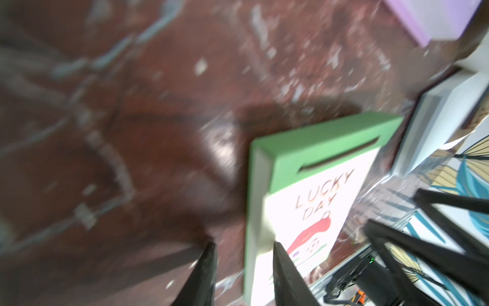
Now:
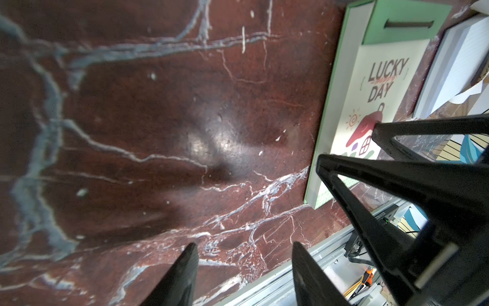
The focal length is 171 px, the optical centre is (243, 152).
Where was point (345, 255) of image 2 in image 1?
[326, 296]
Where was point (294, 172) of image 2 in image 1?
[233, 273]
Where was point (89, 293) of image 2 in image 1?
out of view
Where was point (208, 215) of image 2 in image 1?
out of view
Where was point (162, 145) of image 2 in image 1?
out of view
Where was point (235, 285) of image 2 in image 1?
out of view
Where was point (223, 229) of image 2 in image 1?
out of view
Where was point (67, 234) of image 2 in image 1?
out of view
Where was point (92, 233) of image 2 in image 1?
out of view
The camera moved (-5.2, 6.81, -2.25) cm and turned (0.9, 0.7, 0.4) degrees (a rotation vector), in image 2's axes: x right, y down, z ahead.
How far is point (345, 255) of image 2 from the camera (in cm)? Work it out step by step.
Same point in image 1: (326, 296)
Lens distortion: small, but non-square pixels can throw off triangulation
Depth by eye ≈ 34.1 cm
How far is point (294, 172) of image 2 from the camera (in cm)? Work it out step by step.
Same point in image 1: (233, 273)
Lens distortion: small, but non-square pixels can throw off triangulation
Depth by eye ≈ 14.4 cm
